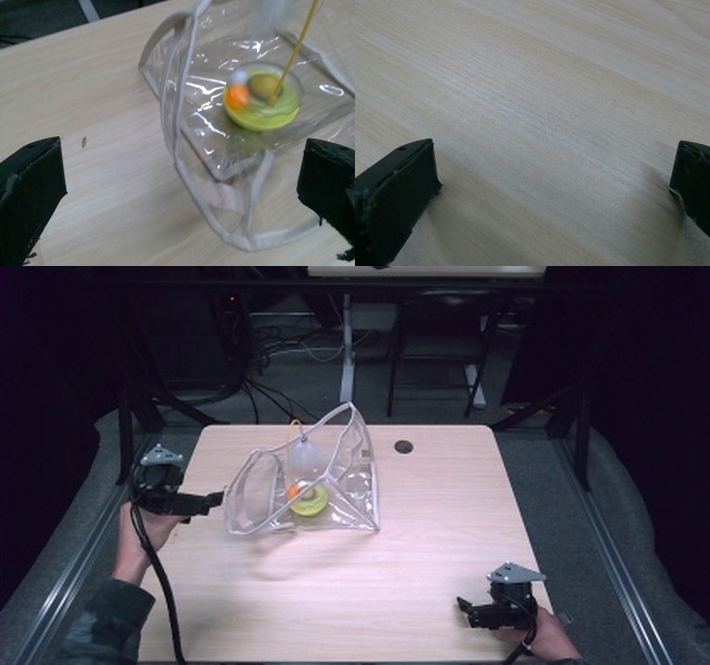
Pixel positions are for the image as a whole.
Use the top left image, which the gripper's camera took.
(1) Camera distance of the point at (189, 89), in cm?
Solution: 34.1 centimeters or so.
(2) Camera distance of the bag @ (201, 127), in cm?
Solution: 30.9 centimeters or so.
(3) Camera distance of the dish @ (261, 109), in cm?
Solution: 26.8 centimeters or so.
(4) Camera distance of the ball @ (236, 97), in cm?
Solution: 27.8 centimeters or so.
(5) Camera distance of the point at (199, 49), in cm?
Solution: 38.4 centimeters or so.
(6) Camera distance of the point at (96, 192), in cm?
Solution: 26.1 centimeters or so.
